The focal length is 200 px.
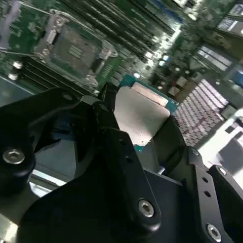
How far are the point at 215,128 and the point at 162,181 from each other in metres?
0.121

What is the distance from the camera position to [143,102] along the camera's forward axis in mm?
144

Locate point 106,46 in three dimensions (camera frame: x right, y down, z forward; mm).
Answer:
(-22, -106, 285)

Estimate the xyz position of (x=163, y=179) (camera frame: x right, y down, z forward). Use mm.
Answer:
(19, 27, 92)

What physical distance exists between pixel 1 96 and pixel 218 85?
1.009ft

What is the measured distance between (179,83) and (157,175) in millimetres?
232

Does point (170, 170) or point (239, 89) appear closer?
point (170, 170)

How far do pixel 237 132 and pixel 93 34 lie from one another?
0.217m

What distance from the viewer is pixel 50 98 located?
9.9 cm

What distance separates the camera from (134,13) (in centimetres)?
26.2

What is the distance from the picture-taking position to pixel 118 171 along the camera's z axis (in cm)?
7.2

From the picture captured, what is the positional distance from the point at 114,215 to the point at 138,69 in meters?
0.263

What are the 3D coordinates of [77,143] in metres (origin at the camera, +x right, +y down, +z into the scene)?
(-0.024, 0.012, 0.110)

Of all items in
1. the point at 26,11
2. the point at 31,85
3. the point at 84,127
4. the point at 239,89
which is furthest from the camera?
the point at 31,85

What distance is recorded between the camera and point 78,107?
113 mm

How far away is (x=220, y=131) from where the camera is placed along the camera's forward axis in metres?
0.180

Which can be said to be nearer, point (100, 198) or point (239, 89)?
point (100, 198)

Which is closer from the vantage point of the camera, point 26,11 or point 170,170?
point 170,170

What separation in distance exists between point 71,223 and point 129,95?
98mm

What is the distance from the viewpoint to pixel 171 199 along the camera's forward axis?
8.3cm

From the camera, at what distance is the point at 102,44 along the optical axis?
283 mm

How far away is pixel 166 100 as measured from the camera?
0.146 meters

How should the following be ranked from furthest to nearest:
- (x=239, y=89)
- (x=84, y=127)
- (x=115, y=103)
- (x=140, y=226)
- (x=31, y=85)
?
(x=31, y=85) > (x=239, y=89) > (x=115, y=103) > (x=84, y=127) > (x=140, y=226)
